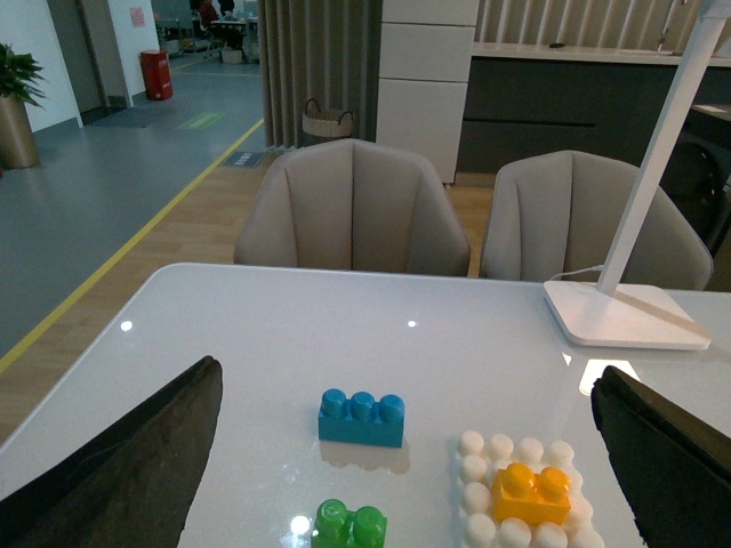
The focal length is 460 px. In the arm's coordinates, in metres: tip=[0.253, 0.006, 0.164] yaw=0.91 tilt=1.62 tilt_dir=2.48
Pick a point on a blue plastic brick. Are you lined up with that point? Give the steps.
Blue plastic brick: pixel (359, 419)
Where the gripper would land if lowered straight down: below the image
Offset right in the image ≈ -0.003 m
Offset up in the image ≈ 0.289 m
Image right, in the arm's axes = (cos(yaw), sin(yaw)) = (cos(0.91), sin(0.91)) = (0.614, 0.790)
Image up, in the arm's axes = (-sin(yaw), cos(yaw)) = (-0.790, 0.614)
Move = offset right · image right + offset up · image up = -0.003 · (0.614, 0.790) + 0.289 · (-0.790, 0.614) = (-0.230, 0.175) m
Goal = tip + move = (0.253, 0.006) + (-0.230, 0.175) = (0.023, 0.181) m
Distance to move = √((-0.230)² + 0.175²) = 0.289 m
Lined up (within 0.02 m)? 0.289 ≥ 0.02, so no
